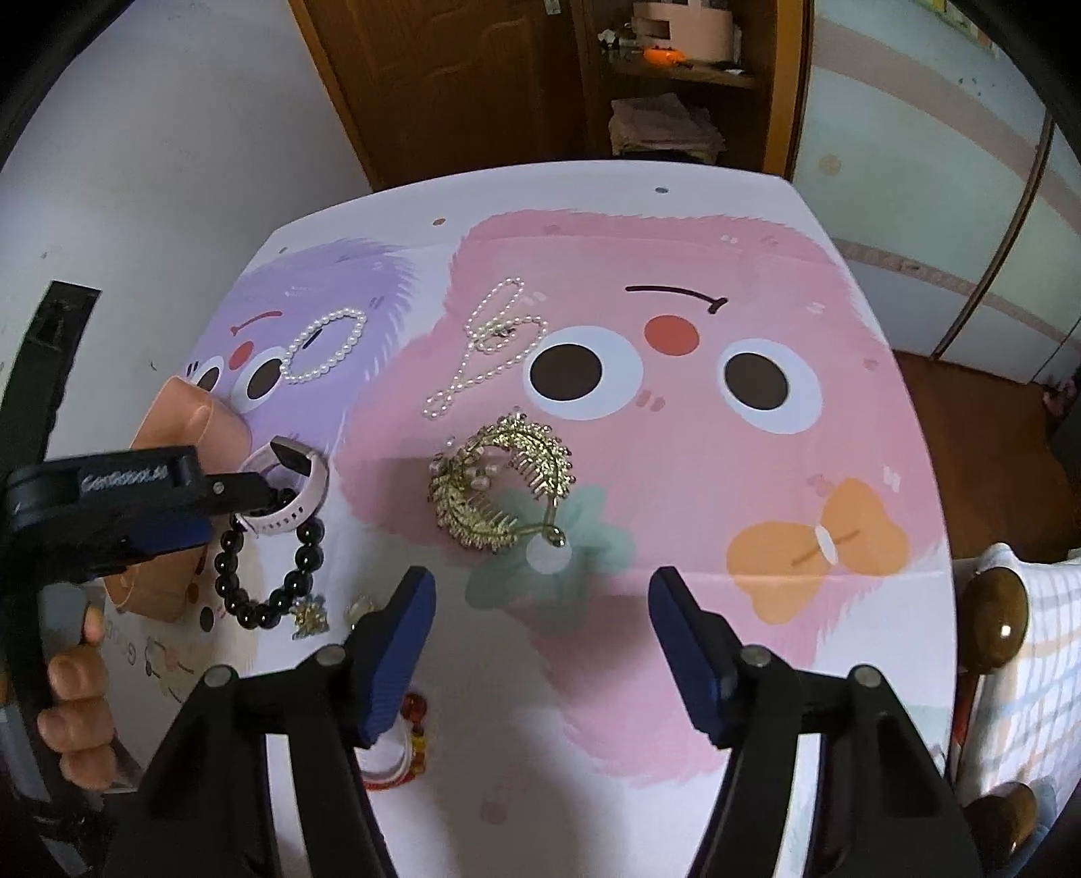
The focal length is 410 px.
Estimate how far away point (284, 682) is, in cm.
6.2
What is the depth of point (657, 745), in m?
0.142
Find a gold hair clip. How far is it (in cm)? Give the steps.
Pixel: (459, 471)
Edges: (430, 486), (572, 475)
Size in pixels = √((572 - 430)² + (486 - 475)²) = 142 px
True size ≈ 7.3 cm
Distance = focal length · true size / size in pixels = 410 · 7.3 / 142 = 21.1 cm
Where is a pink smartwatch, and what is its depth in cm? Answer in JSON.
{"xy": [298, 458], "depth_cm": 21.2}
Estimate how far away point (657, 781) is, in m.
0.134
